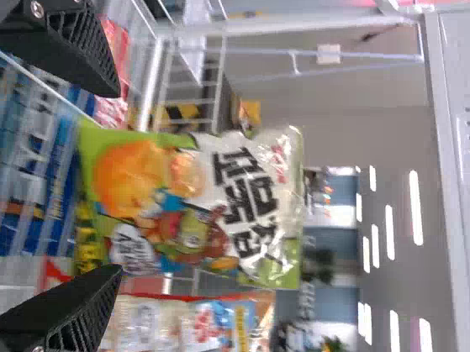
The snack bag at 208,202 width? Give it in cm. 12.1 centimetres
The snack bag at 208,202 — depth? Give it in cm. 29.8 centimetres
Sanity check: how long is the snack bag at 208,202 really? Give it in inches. 7.8 inches
